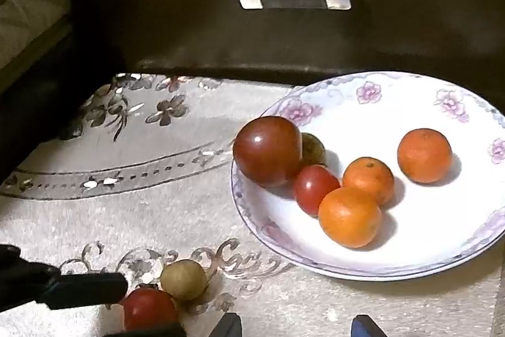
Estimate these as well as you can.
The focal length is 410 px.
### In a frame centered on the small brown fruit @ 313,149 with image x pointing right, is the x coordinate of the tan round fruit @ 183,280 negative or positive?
negative

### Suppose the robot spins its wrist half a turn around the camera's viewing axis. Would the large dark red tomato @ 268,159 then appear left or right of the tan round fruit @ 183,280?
left

